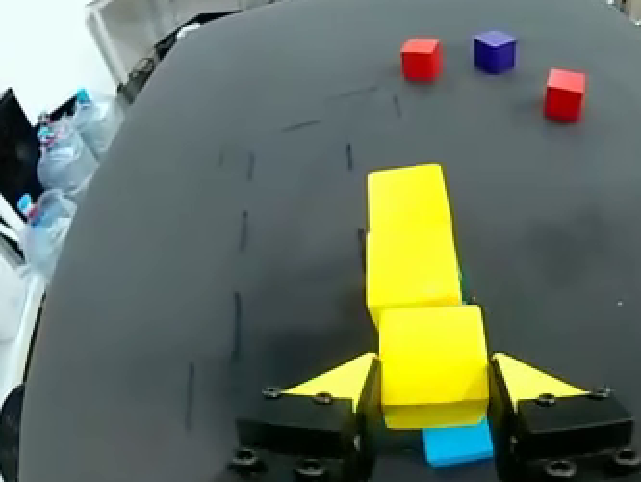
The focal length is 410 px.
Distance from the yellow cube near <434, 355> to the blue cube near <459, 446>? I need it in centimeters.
6.5 cm
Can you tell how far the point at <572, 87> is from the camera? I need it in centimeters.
25.2 cm
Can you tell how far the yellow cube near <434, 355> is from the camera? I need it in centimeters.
10.7 cm
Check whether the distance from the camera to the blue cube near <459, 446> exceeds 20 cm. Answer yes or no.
no
